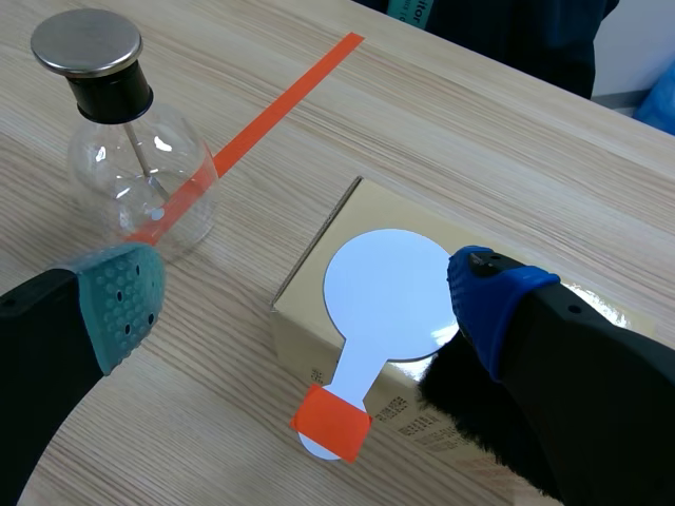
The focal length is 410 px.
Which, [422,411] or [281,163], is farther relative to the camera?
[281,163]

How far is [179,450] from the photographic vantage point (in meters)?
0.26

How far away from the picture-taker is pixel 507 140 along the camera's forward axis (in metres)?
0.42

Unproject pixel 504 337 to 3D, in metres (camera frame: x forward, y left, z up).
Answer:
(0.099, -0.039, -0.021)

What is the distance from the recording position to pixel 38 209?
330 millimetres

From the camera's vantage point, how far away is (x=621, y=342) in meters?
0.07

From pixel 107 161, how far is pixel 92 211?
0.137 ft

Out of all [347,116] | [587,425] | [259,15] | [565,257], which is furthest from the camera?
[259,15]

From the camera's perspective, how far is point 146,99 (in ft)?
0.77

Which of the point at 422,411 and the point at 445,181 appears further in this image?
the point at 445,181

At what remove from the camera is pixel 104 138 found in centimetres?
24.0

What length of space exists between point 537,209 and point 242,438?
0.31m

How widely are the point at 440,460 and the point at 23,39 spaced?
0.56 meters

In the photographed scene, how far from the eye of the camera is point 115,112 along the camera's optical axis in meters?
0.22

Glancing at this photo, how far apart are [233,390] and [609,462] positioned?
0.25m

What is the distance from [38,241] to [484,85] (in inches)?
17.94

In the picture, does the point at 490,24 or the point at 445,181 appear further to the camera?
the point at 490,24

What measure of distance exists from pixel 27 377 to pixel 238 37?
47.3 centimetres

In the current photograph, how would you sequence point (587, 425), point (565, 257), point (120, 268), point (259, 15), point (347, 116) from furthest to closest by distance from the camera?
point (259, 15)
point (347, 116)
point (565, 257)
point (120, 268)
point (587, 425)

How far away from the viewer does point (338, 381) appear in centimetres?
18.7

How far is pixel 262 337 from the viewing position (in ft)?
0.97

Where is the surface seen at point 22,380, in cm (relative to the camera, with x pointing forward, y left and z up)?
(7.7, 6.1, -2.4)

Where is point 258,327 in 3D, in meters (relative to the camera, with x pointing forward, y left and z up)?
(0.300, 0.062, -0.056)
